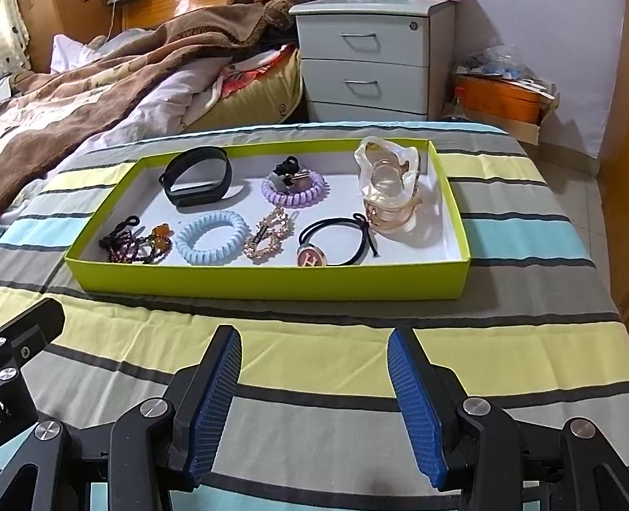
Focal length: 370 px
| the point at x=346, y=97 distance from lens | 103 centimeters. |
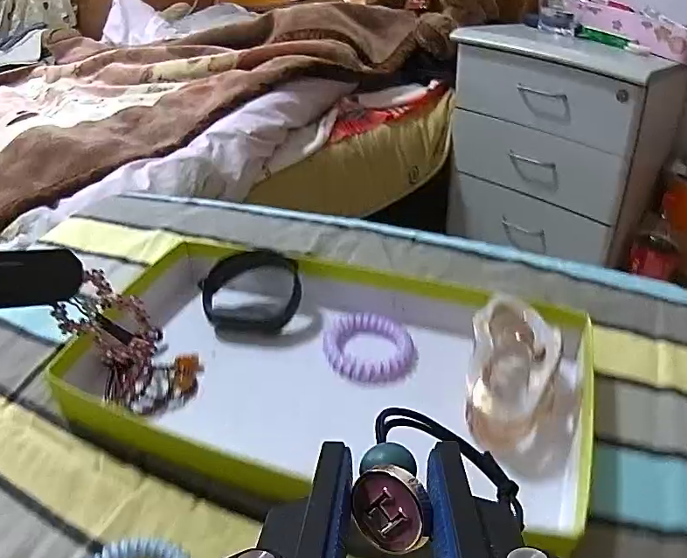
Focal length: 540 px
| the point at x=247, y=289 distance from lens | 37 centimeters. |
